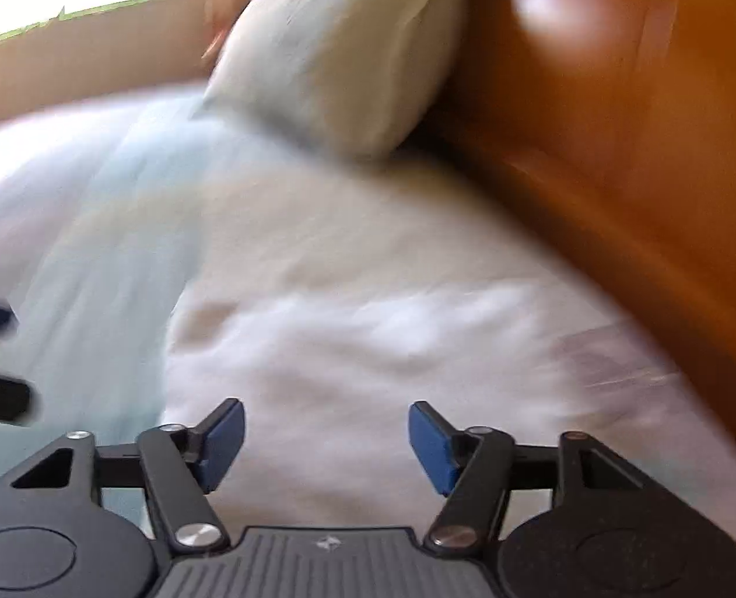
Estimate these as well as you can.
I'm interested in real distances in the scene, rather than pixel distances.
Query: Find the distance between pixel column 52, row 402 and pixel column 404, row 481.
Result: 195 mm
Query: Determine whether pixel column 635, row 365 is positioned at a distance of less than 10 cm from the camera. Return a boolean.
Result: false
